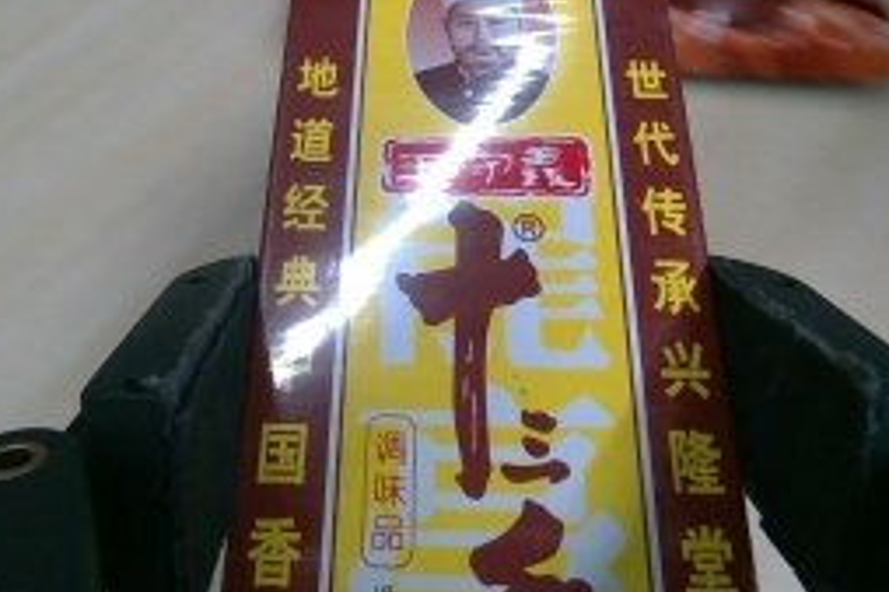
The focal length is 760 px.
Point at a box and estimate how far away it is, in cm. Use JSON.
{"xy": [491, 523], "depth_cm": 8.1}
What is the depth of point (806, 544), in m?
0.075
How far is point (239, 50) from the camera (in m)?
0.201
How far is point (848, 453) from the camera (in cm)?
6.9
